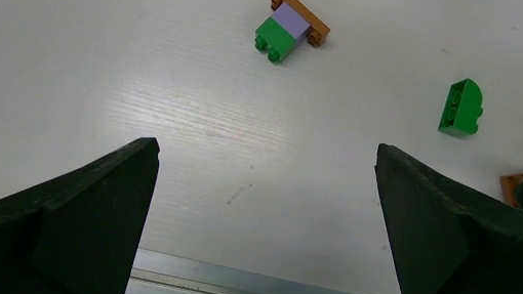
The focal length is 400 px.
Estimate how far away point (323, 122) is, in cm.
37.4
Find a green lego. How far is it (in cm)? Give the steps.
Position in the image: (461, 112)
Edge pixels: (456, 135), (471, 80)
Size in the image = √((471 - 456)² + (135 - 80)²) = 57 px
True size ≈ 5.1 cm
Depth = focal length · true size / size in the image = 400 · 5.1 / 57 = 35.8 cm
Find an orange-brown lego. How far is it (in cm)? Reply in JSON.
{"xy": [318, 33], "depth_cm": 35.6}
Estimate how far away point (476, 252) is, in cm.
7.3
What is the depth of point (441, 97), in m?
0.38
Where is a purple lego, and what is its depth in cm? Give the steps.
Position in the image: (286, 17)
Edge pixels: (277, 8), (304, 36)
Size in the image = √((304 - 277)² + (36 - 8)²) = 39 px
True size ≈ 3.5 cm
Depth = focal length · true size / size in the image = 400 · 3.5 / 39 = 35.9 cm
